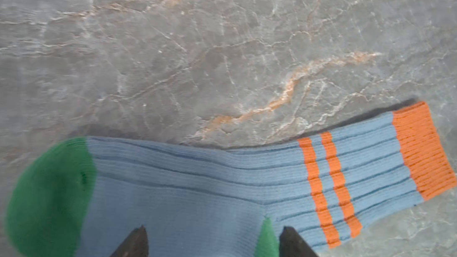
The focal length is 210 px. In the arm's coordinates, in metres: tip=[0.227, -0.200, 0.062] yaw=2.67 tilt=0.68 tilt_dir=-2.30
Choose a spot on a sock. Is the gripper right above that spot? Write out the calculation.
Sock: pixel (213, 203)
Going straight down, the gripper lands at: (195, 216)
Error right in the picture ≈ 0.013 m
Error up in the picture ≈ 0.008 m
Picture right, in the arm's axes = (cos(yaw), sin(yaw)) = (cos(2.67), sin(2.67)) = (-0.891, 0.454)
Picture up, in the arm's axes = (-sin(yaw), cos(yaw)) = (-0.454, -0.891)
Move = error right · picture right + error up · picture up = 0.013 · (-0.891, 0.454) + 0.008 · (-0.454, -0.891) = (-0.015, -0.001) m
Goal = tip + move = (0.227, -0.200) + (-0.015, -0.001) = (0.212, -0.201) m
Distance to move = √((-0.015)² + (-0.001)²) = 0.015 m
Lined up (within 0.02 m)? 0.015 < 0.02, so yes
